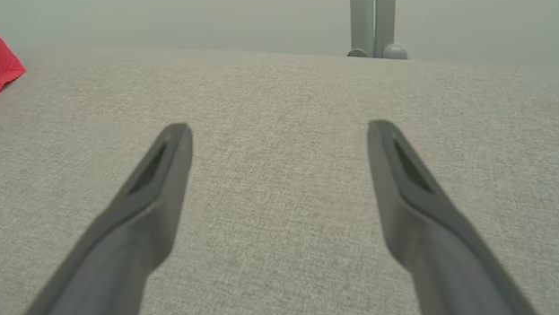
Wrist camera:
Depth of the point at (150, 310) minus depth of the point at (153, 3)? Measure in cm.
Roughly -52.3 cm.
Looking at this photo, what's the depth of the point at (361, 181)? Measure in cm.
27.7 cm, roughly.
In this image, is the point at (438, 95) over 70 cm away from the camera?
no
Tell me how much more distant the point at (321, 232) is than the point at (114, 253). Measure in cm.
The point at (321, 232) sits 17.4 cm further back.
